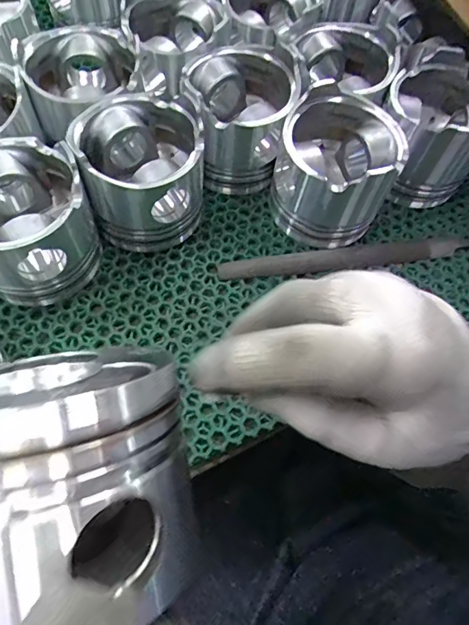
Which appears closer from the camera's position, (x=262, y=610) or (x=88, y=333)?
(x=88, y=333)

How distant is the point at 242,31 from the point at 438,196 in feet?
0.75

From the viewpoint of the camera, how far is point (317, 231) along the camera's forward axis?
361 millimetres

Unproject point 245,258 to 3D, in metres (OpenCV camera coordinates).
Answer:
(0.009, -0.045, 0.369)

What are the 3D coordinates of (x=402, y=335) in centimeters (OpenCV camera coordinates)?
(5.8, 0.8, 15.5)

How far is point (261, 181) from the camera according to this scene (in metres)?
0.39

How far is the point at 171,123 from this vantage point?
349 mm

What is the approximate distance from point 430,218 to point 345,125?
0.11 meters

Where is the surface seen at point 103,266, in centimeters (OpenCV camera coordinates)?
(-10.3, -3.6, 35.5)

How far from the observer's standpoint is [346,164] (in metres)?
0.37

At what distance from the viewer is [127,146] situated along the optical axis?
35.5 centimetres

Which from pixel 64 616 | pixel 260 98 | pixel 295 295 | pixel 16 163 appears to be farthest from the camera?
pixel 260 98

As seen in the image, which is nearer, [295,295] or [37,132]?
[295,295]

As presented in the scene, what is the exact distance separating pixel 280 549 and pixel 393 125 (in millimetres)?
365

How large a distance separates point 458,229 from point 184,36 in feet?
1.00

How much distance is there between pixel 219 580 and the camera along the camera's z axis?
378 mm

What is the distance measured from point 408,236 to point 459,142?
0.267 ft

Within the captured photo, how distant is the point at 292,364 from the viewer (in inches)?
5.83

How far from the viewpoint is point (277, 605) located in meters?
0.36

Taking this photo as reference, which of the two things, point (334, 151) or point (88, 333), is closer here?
point (88, 333)

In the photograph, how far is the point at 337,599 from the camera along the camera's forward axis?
325 millimetres

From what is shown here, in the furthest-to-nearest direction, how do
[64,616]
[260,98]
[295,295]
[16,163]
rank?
[260,98]
[16,163]
[295,295]
[64,616]
